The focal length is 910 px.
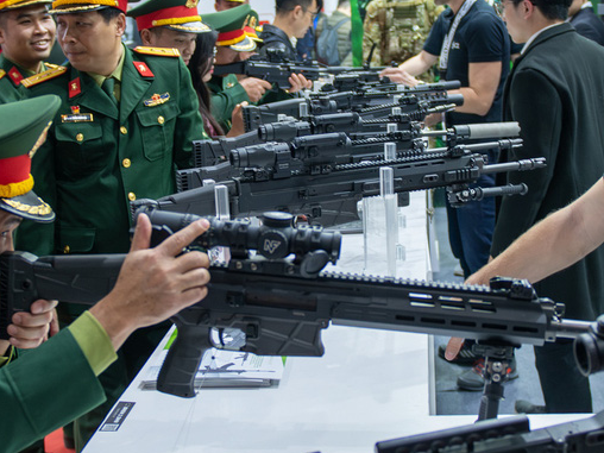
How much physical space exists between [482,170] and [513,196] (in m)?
0.20

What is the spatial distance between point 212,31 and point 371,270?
248 cm

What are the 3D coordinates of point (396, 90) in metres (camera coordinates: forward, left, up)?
(5.79, -0.59, 0.85)

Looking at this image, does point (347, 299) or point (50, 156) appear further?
point (50, 156)

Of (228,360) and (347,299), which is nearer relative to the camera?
(347,299)

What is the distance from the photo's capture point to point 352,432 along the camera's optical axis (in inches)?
92.2

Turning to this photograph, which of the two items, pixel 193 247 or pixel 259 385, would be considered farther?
pixel 259 385

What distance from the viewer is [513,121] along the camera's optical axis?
4.13 metres

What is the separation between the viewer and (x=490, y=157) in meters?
4.45

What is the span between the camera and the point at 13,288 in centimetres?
198

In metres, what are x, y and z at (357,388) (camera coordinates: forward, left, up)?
(2.66, -0.16, -0.47)

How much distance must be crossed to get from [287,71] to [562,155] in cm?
349

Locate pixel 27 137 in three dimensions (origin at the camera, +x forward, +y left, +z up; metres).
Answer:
(1.81, 0.55, 0.18)

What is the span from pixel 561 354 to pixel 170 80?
2157 mm

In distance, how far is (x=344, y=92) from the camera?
19.4ft

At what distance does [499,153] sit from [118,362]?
199 cm

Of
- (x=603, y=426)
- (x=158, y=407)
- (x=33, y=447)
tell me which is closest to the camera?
(x=603, y=426)

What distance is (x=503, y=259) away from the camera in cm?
267

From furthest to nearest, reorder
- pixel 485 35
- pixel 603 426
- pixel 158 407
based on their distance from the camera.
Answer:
1. pixel 485 35
2. pixel 158 407
3. pixel 603 426

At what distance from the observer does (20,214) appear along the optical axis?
1.80 metres

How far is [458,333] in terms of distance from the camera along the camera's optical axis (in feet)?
6.72

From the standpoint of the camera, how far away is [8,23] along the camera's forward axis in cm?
462

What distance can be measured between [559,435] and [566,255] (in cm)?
104
